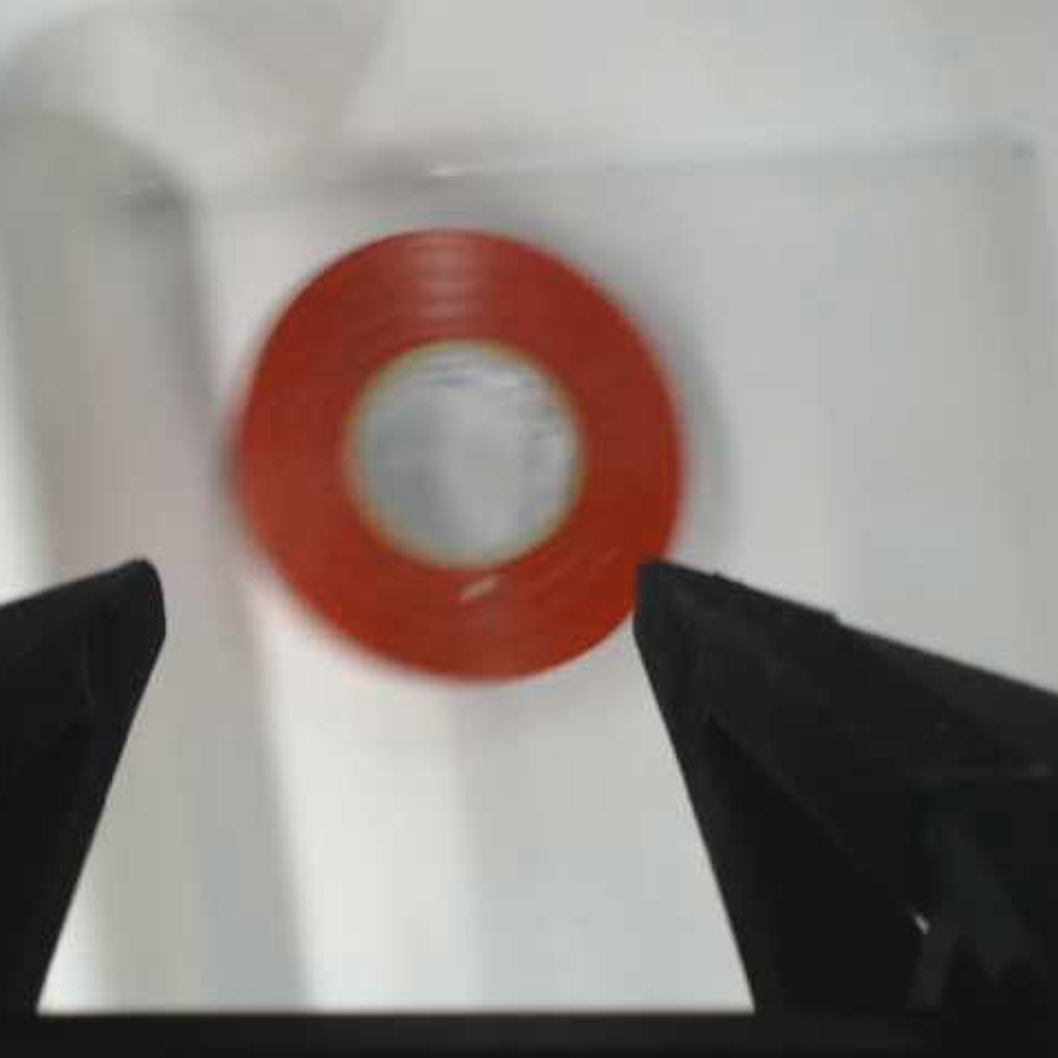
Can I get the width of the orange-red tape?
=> I'd put it at 7.3 centimetres.
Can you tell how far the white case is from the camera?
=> It's roughly 25.9 centimetres from the lens.
